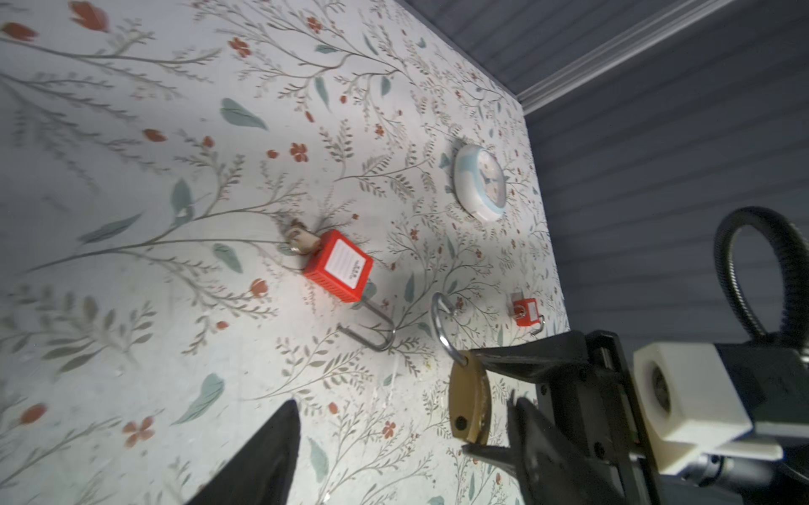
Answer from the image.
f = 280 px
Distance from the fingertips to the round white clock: 33.7 cm.
